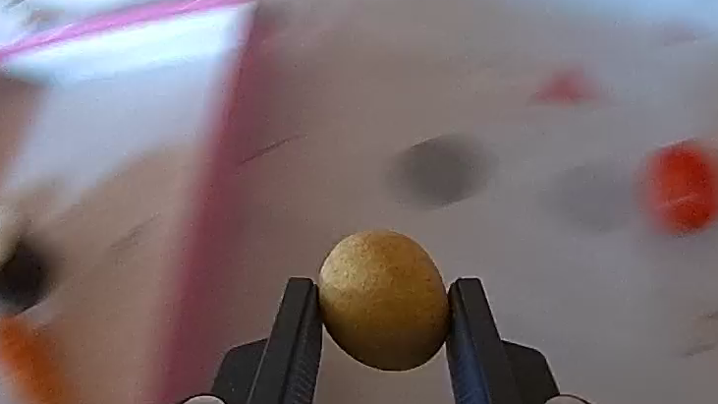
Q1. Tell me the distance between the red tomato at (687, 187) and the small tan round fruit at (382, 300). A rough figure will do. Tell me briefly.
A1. They're about 13 centimeters apart.

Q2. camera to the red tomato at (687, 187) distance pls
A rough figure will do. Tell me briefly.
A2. About 18 centimeters.

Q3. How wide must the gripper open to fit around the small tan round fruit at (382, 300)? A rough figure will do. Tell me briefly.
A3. 2 centimeters or so.

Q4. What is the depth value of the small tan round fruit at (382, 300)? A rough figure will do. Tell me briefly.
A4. It's about 10 centimeters away.

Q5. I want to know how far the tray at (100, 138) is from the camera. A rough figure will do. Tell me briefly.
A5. Estimated at 26 centimeters.

